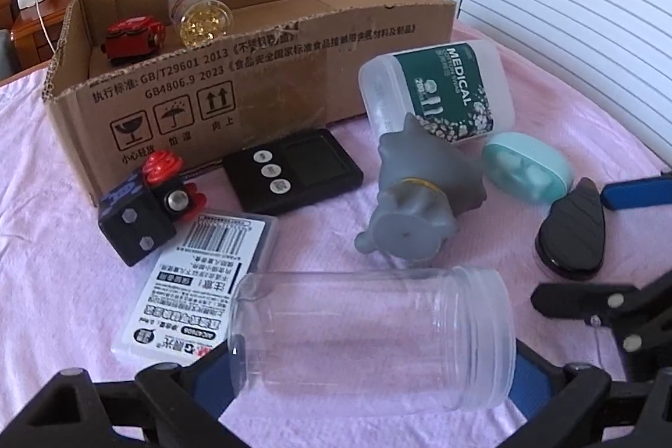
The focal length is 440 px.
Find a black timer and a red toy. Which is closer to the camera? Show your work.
Black timer: pixel (303, 169), depth ≈ 23.7 cm
Red toy: pixel (141, 35), depth ≈ 28.9 cm
Compare the depths: 23.7 < 28.9
Closer: black timer
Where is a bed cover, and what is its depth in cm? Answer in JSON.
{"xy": [22, 293], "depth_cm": 17.3}
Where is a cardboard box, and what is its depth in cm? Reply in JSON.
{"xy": [267, 85], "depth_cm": 22.5}
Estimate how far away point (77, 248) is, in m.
0.197
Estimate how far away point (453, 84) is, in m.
0.240
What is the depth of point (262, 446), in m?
0.147
